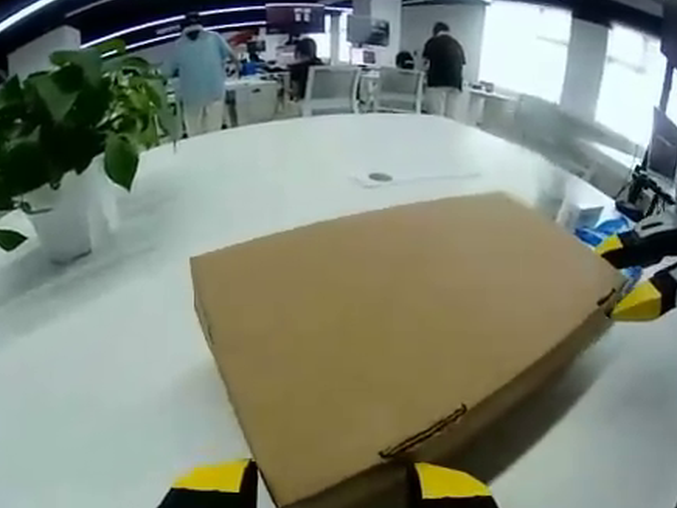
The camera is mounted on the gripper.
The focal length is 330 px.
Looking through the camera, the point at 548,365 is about 13.9 centimeters away.
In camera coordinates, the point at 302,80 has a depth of 235.9 centimeters.
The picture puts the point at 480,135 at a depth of 97.2 centimeters.
